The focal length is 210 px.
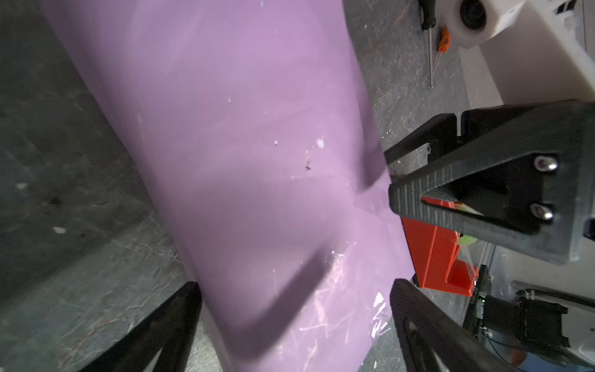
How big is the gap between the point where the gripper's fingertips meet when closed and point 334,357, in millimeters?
41

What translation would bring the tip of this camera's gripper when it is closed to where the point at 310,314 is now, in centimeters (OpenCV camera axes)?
(0.7, 1.0, 0.4)

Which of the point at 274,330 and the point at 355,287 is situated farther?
the point at 355,287

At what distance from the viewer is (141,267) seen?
0.124 metres

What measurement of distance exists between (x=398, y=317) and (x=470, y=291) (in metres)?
0.266

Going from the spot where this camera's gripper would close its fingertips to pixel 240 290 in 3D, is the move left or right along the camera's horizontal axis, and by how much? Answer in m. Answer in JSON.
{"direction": "left", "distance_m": 0.021}

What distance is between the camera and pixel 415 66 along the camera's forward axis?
0.359m

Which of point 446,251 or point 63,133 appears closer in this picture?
point 63,133

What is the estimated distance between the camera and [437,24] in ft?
1.394

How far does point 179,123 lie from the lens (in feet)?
0.225

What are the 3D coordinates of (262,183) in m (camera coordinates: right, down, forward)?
(-0.014, 0.003, 0.086)

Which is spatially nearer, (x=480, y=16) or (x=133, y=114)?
(x=133, y=114)

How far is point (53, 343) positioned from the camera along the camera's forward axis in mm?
102

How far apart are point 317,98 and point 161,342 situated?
10.7cm

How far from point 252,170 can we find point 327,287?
6.7cm

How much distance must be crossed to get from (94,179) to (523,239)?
0.220 meters

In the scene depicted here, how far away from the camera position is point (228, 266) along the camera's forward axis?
0.080 meters

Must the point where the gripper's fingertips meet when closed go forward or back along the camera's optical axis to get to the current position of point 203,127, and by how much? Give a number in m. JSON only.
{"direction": "back", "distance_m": 0.022}

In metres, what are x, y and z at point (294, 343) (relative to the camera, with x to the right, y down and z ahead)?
(-0.001, 0.069, 0.092)

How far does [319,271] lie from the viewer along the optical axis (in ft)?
0.337

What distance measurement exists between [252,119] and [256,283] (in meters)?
0.062

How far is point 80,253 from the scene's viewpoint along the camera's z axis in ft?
0.358

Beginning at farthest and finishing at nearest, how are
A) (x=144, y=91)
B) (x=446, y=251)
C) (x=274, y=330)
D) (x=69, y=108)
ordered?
(x=446, y=251) > (x=69, y=108) > (x=274, y=330) > (x=144, y=91)

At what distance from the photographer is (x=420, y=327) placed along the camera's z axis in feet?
0.246

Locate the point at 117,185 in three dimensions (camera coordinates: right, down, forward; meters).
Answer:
(-0.103, 0.005, 0.119)

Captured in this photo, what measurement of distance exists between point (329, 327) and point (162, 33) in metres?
0.132

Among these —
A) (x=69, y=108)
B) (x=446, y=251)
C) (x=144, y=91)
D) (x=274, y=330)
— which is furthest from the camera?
(x=446, y=251)
